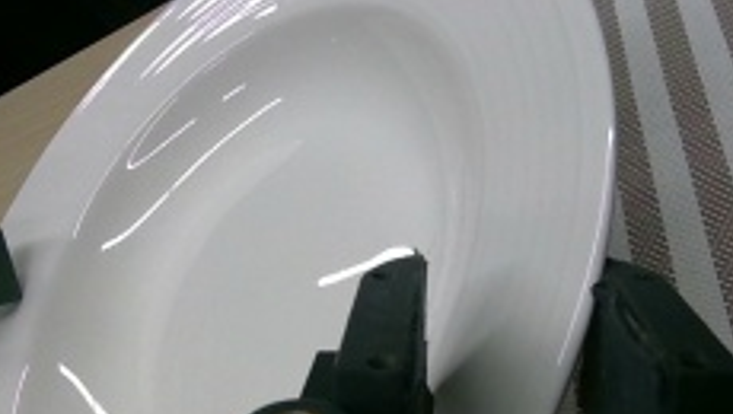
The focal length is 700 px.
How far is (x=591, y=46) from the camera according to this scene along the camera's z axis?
0.104 meters

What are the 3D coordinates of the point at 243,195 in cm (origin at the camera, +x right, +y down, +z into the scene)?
(-3.6, -0.3, 21.5)

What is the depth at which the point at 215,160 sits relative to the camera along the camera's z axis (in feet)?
0.735

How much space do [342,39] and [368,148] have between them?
0.104ft

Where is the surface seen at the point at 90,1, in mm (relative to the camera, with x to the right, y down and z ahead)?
(-628, -470, 1724)

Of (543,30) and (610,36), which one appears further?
(610,36)

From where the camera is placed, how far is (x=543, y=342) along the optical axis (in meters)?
0.089

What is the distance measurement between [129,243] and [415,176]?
106 millimetres

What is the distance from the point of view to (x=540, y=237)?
0.097 meters

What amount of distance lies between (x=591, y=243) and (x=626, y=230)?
13.6cm

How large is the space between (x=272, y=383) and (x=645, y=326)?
11.7 centimetres

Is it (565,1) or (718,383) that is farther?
(565,1)

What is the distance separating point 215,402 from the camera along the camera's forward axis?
184 millimetres

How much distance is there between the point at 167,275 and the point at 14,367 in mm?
49

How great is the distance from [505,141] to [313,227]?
0.272 feet

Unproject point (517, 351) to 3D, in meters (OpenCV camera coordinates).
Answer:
(0.021, 0.020, 0.091)

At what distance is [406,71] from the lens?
17.6 centimetres

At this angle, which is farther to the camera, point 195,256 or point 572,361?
point 195,256

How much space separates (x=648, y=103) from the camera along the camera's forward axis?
0.240 meters

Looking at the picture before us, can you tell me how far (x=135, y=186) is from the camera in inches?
9.08

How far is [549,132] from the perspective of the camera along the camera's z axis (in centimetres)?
10.6

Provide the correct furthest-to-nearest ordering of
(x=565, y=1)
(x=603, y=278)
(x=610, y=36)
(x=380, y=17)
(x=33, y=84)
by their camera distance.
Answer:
(x=33, y=84), (x=610, y=36), (x=380, y=17), (x=565, y=1), (x=603, y=278)

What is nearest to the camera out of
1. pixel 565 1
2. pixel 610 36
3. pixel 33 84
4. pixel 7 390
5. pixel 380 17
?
pixel 565 1
